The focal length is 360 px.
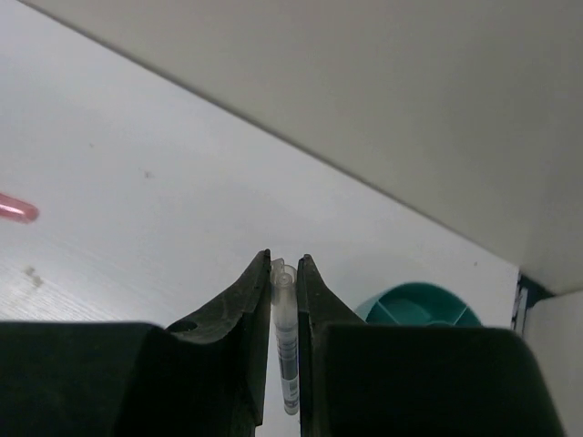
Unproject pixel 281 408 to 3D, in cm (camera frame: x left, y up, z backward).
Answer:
(2.0, -20.8, -38.4)

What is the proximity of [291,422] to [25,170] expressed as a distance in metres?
0.42

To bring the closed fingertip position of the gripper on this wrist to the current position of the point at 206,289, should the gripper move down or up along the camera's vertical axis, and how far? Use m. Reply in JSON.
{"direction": "down", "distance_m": 0.067}

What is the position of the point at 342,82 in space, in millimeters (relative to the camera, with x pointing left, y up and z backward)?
(-46, 146, -390)

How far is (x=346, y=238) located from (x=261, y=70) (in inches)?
9.38

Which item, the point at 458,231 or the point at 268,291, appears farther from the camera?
the point at 458,231

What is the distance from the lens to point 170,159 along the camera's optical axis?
1.545ft

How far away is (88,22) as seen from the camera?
49.1 centimetres

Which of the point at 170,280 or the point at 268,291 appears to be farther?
the point at 170,280

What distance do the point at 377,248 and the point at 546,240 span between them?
0.696 feet

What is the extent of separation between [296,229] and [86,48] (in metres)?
0.40

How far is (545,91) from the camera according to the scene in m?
0.30

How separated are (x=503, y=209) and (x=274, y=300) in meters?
0.41

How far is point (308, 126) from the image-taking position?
47.3 cm

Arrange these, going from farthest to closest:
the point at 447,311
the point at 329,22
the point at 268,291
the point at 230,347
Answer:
the point at 447,311 > the point at 329,22 > the point at 268,291 > the point at 230,347

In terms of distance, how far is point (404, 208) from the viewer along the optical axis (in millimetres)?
525

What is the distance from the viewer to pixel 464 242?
525 millimetres

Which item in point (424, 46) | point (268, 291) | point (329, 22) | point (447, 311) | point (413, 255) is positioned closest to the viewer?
point (268, 291)

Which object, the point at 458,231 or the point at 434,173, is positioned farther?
the point at 458,231

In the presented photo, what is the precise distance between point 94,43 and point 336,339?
0.63m

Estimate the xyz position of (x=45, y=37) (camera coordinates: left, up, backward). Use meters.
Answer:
(0.360, 0.252, -0.500)

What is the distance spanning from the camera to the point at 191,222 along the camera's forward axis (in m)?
0.44

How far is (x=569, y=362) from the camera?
1.484ft

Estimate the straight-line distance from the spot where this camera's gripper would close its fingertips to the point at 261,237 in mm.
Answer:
311

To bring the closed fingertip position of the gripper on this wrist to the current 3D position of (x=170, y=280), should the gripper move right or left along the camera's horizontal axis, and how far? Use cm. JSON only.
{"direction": "left", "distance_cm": 14.2}

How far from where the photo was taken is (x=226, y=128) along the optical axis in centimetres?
50.9

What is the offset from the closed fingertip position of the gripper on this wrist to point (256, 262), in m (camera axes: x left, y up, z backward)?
(0.010, 0.002, 0.017)
